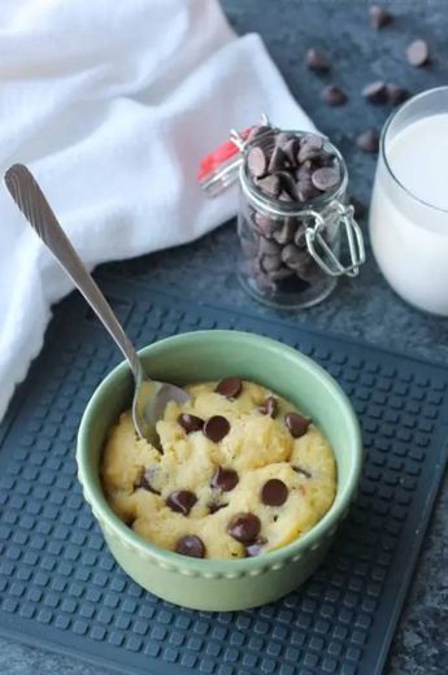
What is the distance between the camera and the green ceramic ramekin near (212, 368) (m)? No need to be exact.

0.74

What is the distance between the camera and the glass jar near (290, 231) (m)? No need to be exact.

0.77

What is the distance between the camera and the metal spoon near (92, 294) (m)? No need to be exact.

0.72

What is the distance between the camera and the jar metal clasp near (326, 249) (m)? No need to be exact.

0.77

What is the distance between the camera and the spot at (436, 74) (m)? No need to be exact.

0.87

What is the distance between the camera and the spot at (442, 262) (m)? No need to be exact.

0.76

